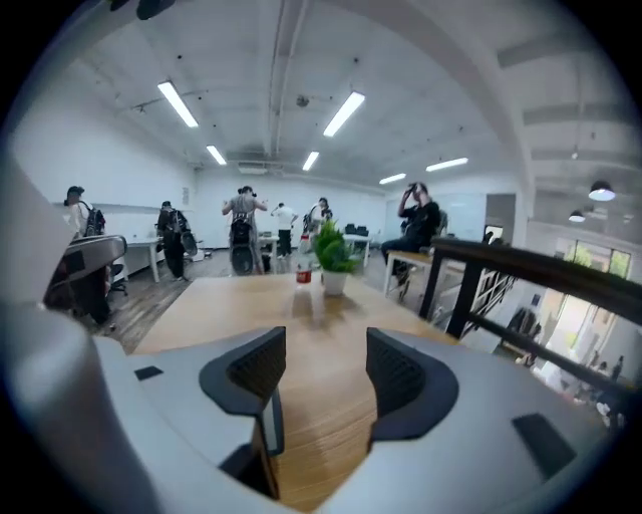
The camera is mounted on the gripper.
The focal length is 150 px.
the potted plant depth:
1.7 ft
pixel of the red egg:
no red egg in this image
